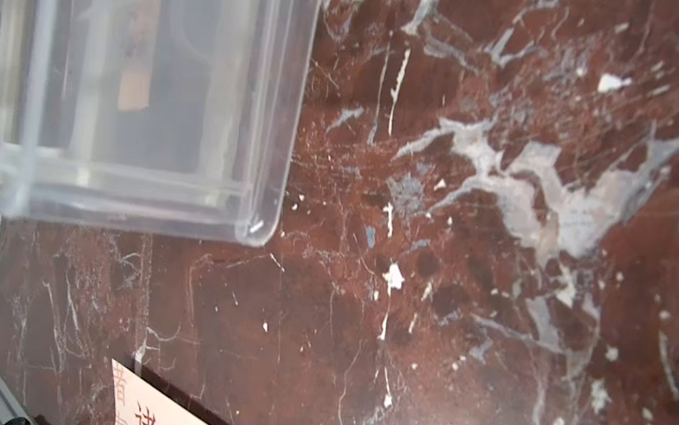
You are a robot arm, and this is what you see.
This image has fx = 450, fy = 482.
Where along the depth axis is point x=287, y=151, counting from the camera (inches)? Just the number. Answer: 9.3
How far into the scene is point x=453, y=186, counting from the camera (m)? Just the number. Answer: 0.171
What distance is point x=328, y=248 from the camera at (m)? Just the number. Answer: 0.210
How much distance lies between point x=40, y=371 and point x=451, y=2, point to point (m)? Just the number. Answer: 0.479
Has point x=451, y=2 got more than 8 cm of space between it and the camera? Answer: yes
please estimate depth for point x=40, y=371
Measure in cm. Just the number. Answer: 44.6
